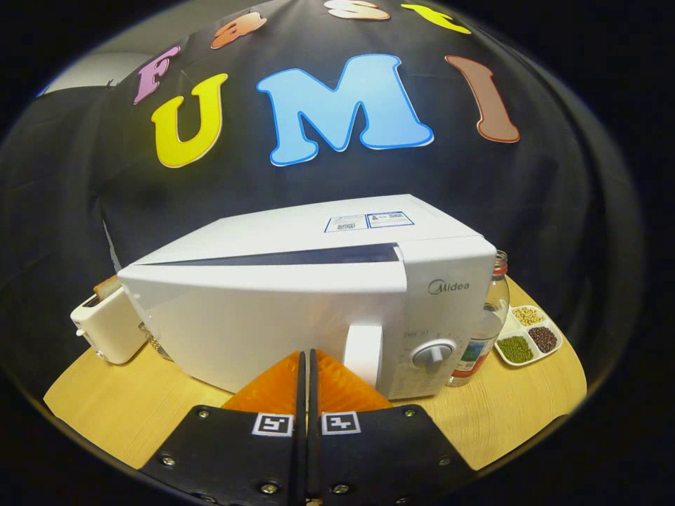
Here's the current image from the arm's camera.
Please determine whether point <211, 115> is closer to the camera than point <316, 337>.
Answer:
no
Please determine whether point <229, 305> is closer to the camera than point <169, 398>.
Answer:
yes
Please determine whether point <410, 296> is closer to the camera than point <216, 128>.
Answer:
yes
How far away from the viewer does point <281, 176> sit?
Answer:
47.8 centimetres
